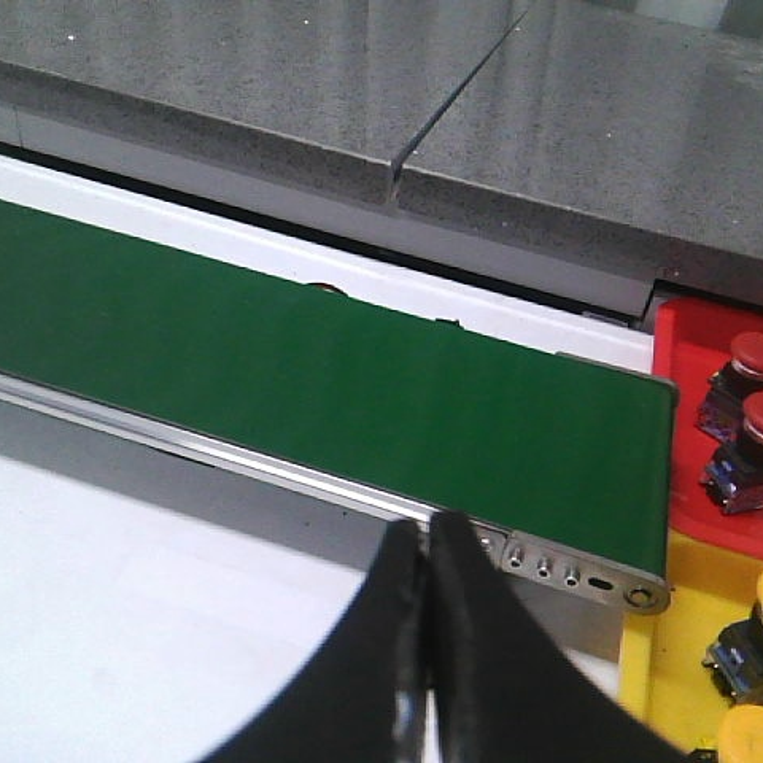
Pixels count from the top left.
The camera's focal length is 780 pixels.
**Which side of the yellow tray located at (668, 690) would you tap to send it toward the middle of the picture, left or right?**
right

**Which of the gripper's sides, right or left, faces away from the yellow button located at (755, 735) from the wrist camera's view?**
left

